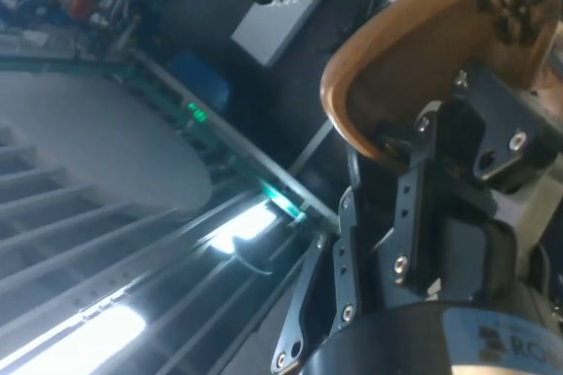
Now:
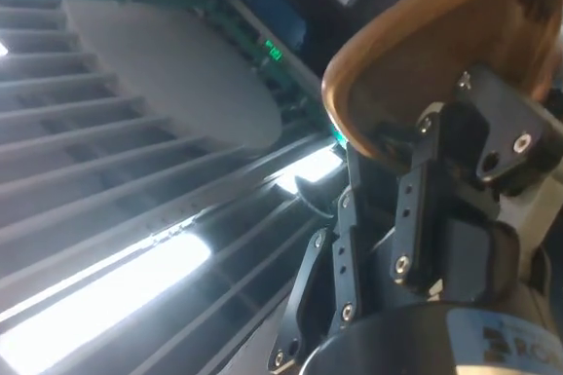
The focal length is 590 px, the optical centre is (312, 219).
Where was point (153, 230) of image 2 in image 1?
[81, 306]
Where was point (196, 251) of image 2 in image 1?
[130, 323]
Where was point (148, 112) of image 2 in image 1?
[70, 182]
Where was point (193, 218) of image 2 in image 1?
[124, 289]
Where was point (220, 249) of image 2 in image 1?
[156, 319]
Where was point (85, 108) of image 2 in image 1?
[0, 183]
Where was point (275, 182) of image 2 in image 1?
[209, 243]
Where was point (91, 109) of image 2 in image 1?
[7, 184]
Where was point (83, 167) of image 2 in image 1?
[1, 245]
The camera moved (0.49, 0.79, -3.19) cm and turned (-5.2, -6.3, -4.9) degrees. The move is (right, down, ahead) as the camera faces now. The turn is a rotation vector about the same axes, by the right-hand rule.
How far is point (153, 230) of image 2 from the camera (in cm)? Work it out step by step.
Same point in image 1: (81, 306)
Lens distortion: small
With the camera's turn undone = (81, 306) rotated by (5.2, 6.3, 4.9) degrees = (150, 233)
Disparity in x = 150 - 153 = -3 px, too small to triangulate
Depth by eye: about 237.6 cm
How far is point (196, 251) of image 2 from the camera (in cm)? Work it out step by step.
Same point in image 1: (130, 323)
Lens distortion: small
With the camera's turn undone = (130, 323) rotated by (5.2, 6.3, 4.9) degrees = (195, 254)
Disparity in y = 254 - 251 = 3 px, too small to triangulate
Depth by eye: about 251.7 cm
